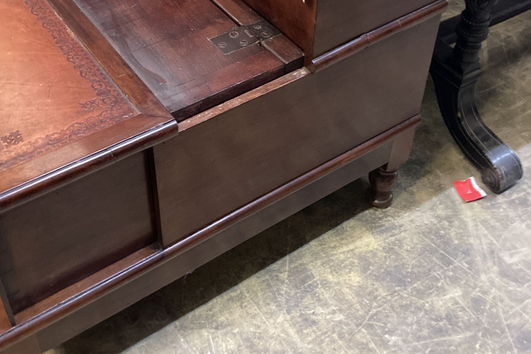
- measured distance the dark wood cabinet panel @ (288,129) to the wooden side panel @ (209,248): 0.7ft.
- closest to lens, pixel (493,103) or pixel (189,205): Pixel (189,205).
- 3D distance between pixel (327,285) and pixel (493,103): 1.9ft.
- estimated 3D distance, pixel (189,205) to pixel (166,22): 0.8ft.
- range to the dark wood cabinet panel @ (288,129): 4.5ft.
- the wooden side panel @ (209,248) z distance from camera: 4.6ft.
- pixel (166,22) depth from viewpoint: 4.5ft.
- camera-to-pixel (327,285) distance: 5.0ft.
